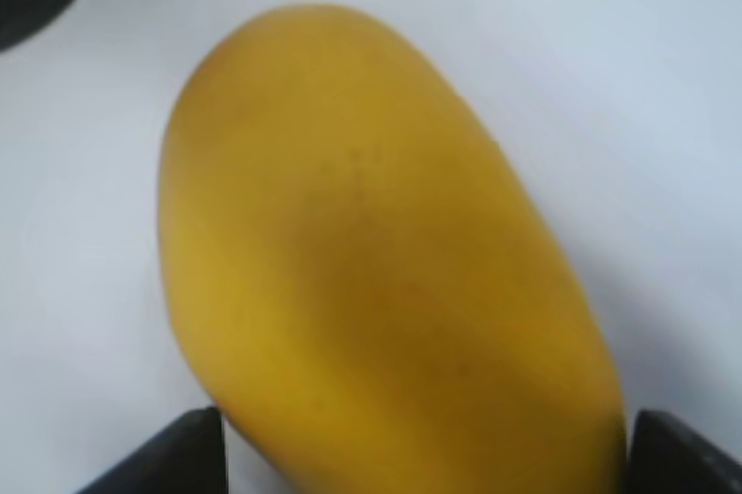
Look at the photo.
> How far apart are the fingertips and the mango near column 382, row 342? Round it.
0.03 metres
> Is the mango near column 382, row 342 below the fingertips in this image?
no
